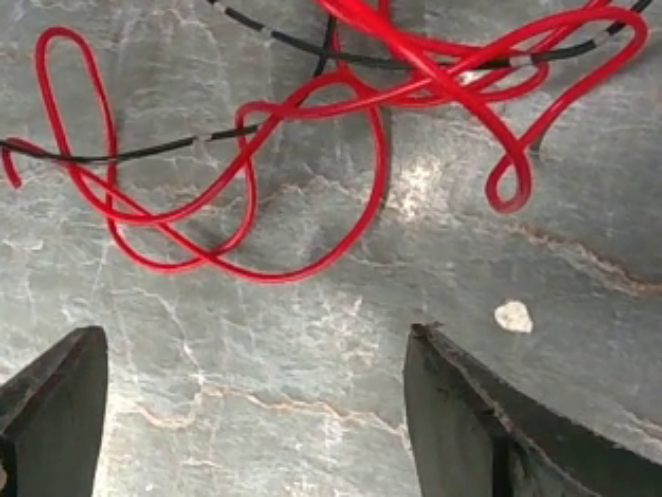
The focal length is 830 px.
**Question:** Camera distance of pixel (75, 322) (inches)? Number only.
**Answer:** 8.5

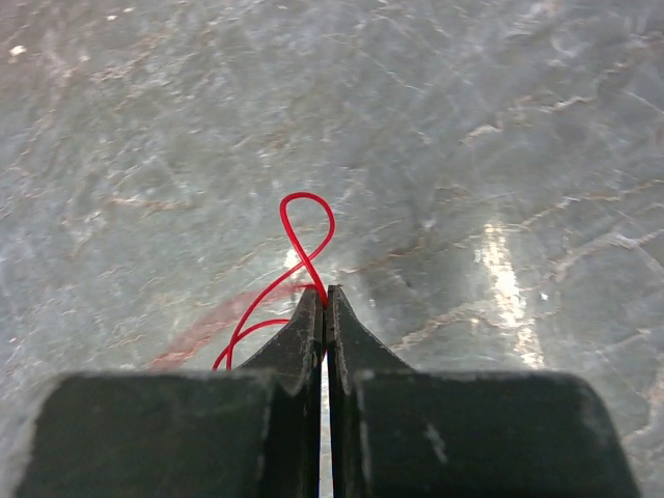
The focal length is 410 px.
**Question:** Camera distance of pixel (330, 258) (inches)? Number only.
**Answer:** 7.3

